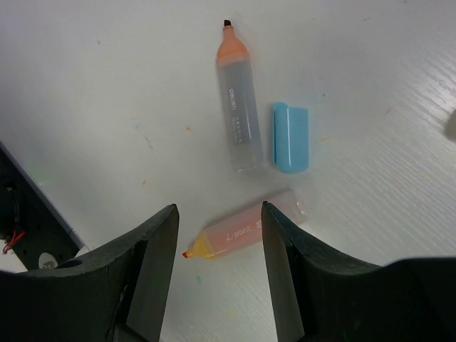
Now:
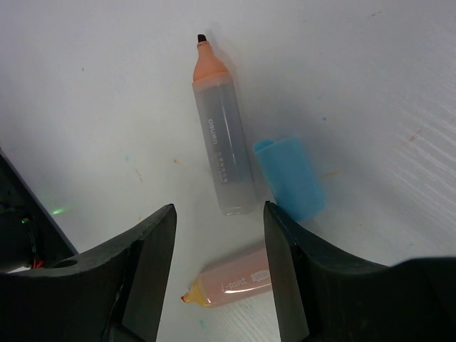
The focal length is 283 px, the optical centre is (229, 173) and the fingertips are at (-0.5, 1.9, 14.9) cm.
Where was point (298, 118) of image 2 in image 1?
[303, 93]
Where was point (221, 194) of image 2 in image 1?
[234, 153]
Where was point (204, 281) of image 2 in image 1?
[208, 233]
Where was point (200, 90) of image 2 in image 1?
[223, 65]
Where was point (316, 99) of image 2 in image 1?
[318, 79]
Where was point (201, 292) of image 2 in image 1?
[205, 244]
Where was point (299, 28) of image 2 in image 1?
[308, 24]
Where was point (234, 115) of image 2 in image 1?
[250, 87]
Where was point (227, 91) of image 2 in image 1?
[246, 67]
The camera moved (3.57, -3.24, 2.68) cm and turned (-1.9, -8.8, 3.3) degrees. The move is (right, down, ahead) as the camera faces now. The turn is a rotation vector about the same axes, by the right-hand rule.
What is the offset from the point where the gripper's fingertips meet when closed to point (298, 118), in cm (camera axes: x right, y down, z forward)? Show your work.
Same point in image 1: (303, 93)
Lens distortion: small
Without the rotation = (303, 93) rotated by (1.9, 8.8, -3.3) degrees = (347, 72)
Shift in x = 347 - 298 = 49 px
Pixels from centre = 347 - 229 = 118 px
Depth = (focal length · move right - pixels from centre · move ahead) / shift = (283 · 3.57 - 118 · 2.68) / 49 = (1010.31 - 316.24) / 49 = 694.07 / 49 = 14.2 cm
Right of the camera = (x - centre x) · depth / focal length = (298 - 229) · 14.2 / 283 = 3.5 cm
Down from the camera = (y - centre y) · depth / focal length = (118 - 173) · 14.2 / 283 = -2.8 cm
From the fingertips = (right, down, depth) - fingertips = (3.5, -2.8, 14.2) - (-0.5, 1.9, 14.9) = (4.0, -4.7, -0.7) cm
Is that point where the fingertips would close? no
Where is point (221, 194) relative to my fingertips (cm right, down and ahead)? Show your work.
Same point in image 1: (234, 153)
Lens distortion: small
Without the rotation = (234, 153) rotated by (1.9, 8.8, -3.3) degrees = (277, 142)
Shift in x = 277 - 221 = 56 px
Pixels from centre = 277 - 229 = 48 px
Depth = (focal length · move right - pixels from centre · move ahead) / shift = (283 · 3.57 - 48 · 2.68) / 56 = (1010.31 - 128.64) / 56 = 881.67 / 56 = 15.7 cm
Right of the camera = (x - centre x) · depth / focal length = (221 - 229) · 15.7 / 283 = -0.4 cm
Down from the camera = (y - centre y) · depth / focal length = (194 - 173) · 15.7 / 283 = 1.2 cm
From the fingertips = (right, down, depth) - fingertips = (-0.4, 1.2, 15.7) - (-0.5, 1.9, 14.9) = (0.1, -0.7, 0.8) cm
Is that point where the fingertips would close? maybe
